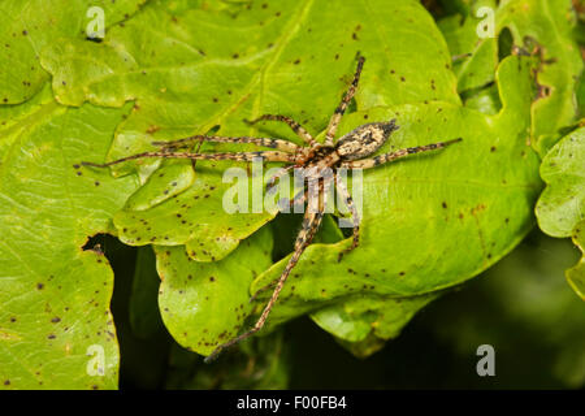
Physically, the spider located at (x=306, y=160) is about 0.9 inches in length.
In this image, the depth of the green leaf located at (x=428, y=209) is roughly 2.4 inches.
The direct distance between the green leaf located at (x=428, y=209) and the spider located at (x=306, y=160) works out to 0.3 inches.
